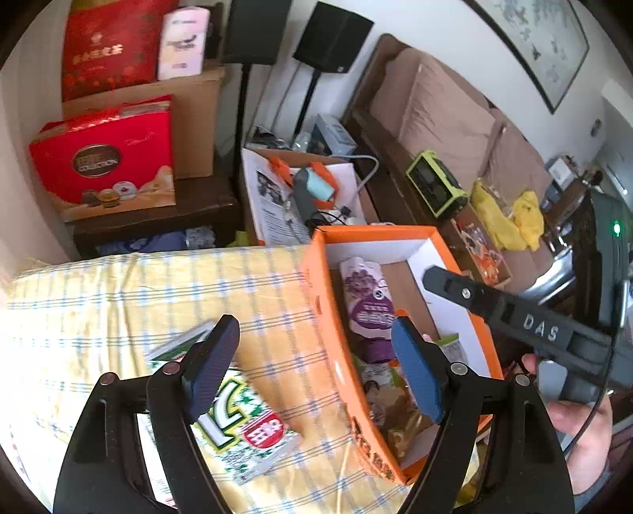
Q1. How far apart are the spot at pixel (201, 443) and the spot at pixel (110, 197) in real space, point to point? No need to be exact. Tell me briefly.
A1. The distance from the spot at pixel (201, 443) to the spot at pixel (110, 197) is 49 cm.

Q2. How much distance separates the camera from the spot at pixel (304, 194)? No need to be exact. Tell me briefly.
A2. Measured from the camera, the spot at pixel (304, 194) is 58 cm away.

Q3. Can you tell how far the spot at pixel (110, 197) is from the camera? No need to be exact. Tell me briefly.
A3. The spot at pixel (110, 197) has a depth from the camera of 37 cm.

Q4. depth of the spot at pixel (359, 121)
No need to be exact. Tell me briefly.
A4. From the lens, the spot at pixel (359, 121) is about 76 cm away.

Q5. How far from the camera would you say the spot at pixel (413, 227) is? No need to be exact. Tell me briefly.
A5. The range from the camera to the spot at pixel (413, 227) is 28 cm.

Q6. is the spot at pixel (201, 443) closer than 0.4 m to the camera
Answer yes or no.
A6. yes

